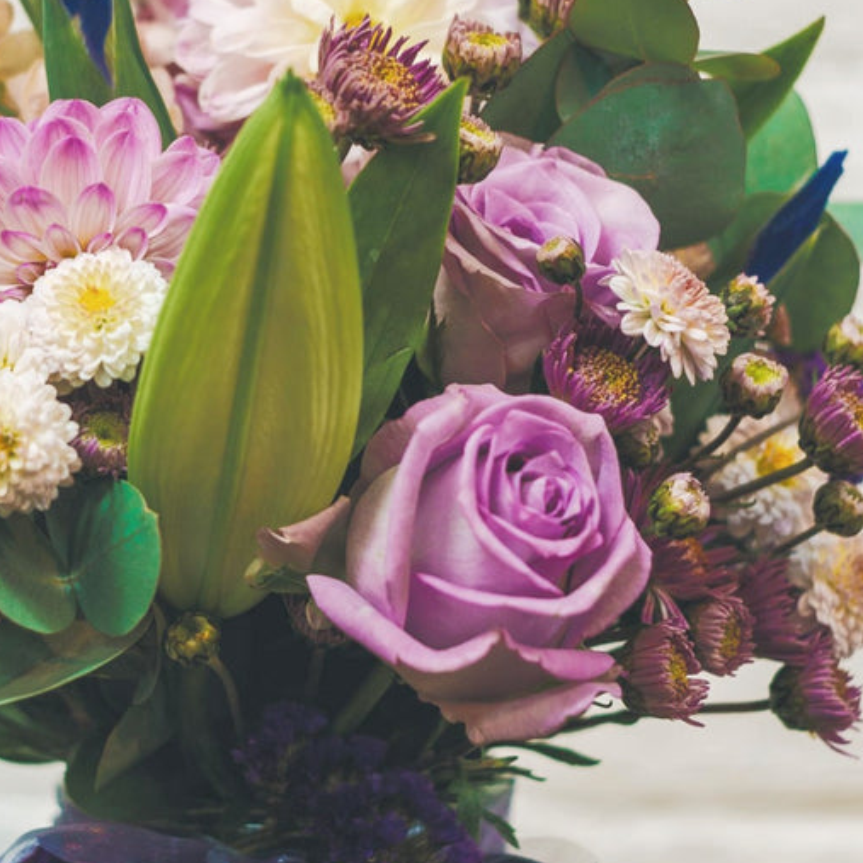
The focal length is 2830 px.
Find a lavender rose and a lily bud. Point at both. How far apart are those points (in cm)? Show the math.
Lavender rose: pixel (482, 560), depth ≈ 48.5 cm
Lily bud: pixel (254, 360), depth ≈ 48.8 cm
Gap across the image ≈ 5.2 cm
Depth gap = 48.8 - 48.5 = 0.3 cm
Straight-line distance = √(gap across the image² + depth gap²) = √(5.2² + 0.3²) = 5.2 cm
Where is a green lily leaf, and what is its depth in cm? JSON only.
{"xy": [400, 249], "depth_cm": 51.5}
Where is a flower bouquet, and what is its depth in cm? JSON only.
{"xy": [308, 557], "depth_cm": 50.1}
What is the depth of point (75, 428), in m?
0.503
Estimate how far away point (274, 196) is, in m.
0.476
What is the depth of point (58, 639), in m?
0.515
